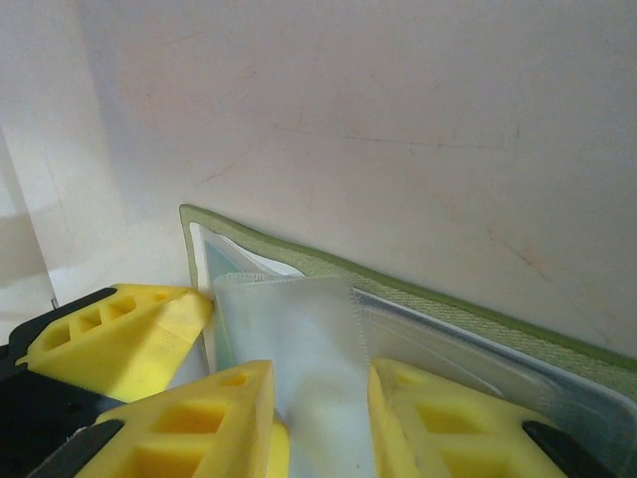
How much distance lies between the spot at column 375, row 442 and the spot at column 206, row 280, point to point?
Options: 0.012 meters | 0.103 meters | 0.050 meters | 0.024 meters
0.103 meters
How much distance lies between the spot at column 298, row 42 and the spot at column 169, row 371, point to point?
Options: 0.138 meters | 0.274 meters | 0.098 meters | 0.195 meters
0.138 meters
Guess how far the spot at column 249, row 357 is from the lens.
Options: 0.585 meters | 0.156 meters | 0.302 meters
0.156 meters
